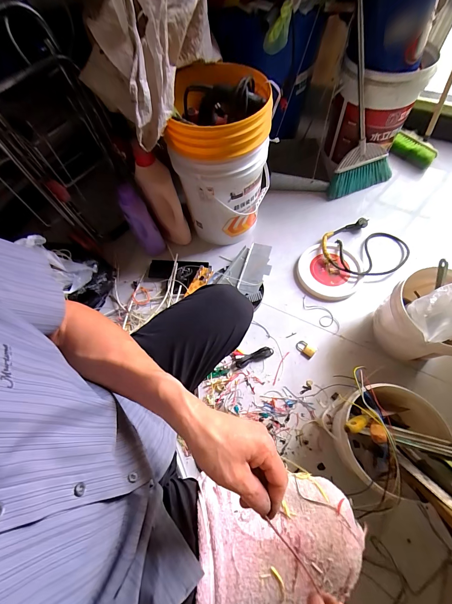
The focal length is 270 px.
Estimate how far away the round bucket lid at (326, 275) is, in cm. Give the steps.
Edge pixels: (295, 268), (359, 268)
Actual span: about 23.0 cm
Span in pixels = 359 - 295 = 64 px
Depth = focal length * actual span / span in pixels = 270 * 23.0 / 64 = 97.0 cm
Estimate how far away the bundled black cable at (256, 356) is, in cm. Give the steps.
Edge pixels: (234, 365), (273, 350)
Actual span: about 13.0 cm
Span in pixels = sqrt((273 - 234)^2 + (365 - 350)^2) = 42 px
Depth = focal length * actual span / span in pixels = 270 * 13.0 / 42 = 83.6 cm
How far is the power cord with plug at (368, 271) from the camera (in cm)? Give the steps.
Edge pixels: (321, 249), (409, 249)
Actual span: about 31.8 cm
Span in pixels = 409 - 321 = 88 px
Depth = focal length * actual span / span in pixels = 270 * 31.8 / 88 = 97.6 cm
